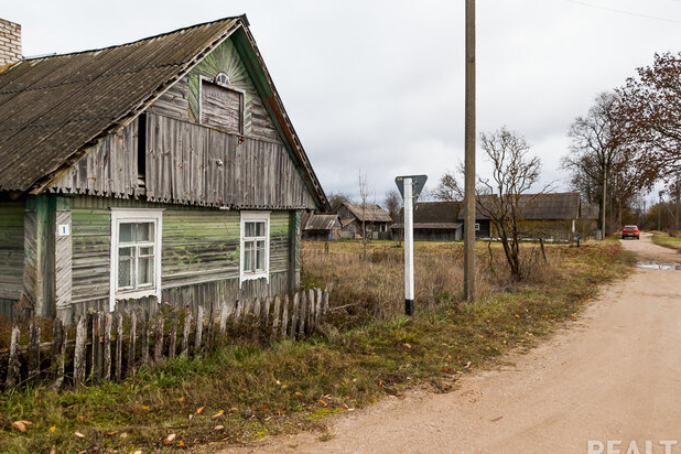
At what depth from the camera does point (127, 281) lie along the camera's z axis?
27.6 feet

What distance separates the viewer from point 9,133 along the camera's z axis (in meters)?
8.48

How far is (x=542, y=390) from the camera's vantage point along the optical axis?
17.8ft

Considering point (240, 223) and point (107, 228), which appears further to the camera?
point (240, 223)

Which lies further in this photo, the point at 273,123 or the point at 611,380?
the point at 273,123

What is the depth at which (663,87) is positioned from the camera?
997 inches

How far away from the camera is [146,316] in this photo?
581 centimetres

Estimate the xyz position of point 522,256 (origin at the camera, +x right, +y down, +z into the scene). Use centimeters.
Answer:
(677, 109, 1758)

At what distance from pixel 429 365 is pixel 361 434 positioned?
2.29 meters

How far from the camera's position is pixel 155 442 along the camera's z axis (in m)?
4.03

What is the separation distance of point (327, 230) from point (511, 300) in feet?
147

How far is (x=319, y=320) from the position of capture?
780cm

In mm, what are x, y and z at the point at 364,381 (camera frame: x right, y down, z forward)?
(279, 1817, 5555)

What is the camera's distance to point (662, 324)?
8.99 m

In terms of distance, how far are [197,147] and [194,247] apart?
6.67ft

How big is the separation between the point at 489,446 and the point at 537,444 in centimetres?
42

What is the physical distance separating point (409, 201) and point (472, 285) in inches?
120

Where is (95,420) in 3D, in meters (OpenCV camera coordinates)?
(-2.30, 1.82, 4.48)

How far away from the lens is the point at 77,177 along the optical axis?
720cm

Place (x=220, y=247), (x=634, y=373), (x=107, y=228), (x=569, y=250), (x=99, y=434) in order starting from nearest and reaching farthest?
(x=99, y=434), (x=634, y=373), (x=107, y=228), (x=220, y=247), (x=569, y=250)

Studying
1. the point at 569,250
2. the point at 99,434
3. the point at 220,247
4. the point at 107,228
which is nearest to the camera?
the point at 99,434

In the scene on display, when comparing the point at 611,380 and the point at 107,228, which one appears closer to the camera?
the point at 611,380

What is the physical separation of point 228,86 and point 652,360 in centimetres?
925
